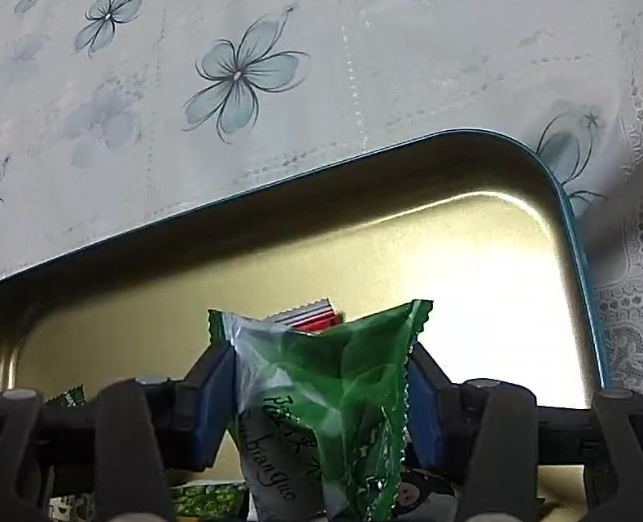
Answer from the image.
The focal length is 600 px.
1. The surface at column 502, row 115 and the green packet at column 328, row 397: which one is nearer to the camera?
green packet at column 328, row 397
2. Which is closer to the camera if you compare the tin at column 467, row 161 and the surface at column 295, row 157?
tin at column 467, row 161
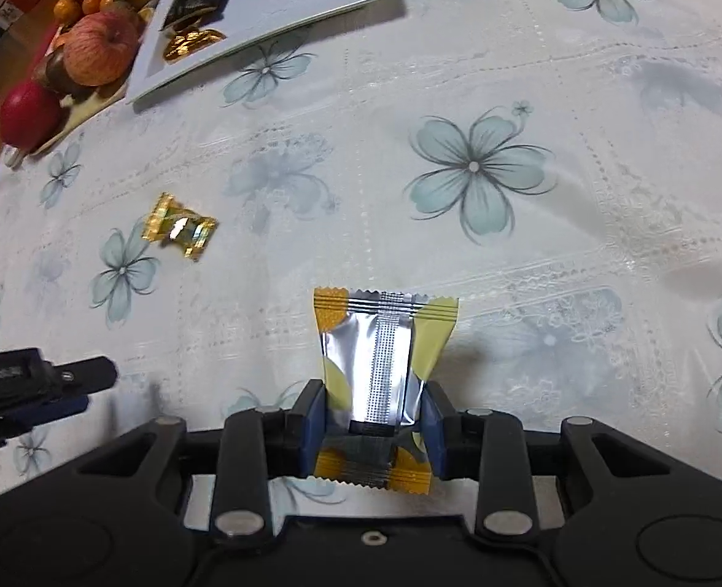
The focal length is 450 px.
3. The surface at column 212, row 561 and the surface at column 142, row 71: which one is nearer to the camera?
surface at column 212, row 561
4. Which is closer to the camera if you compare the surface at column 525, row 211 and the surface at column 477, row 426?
surface at column 477, row 426
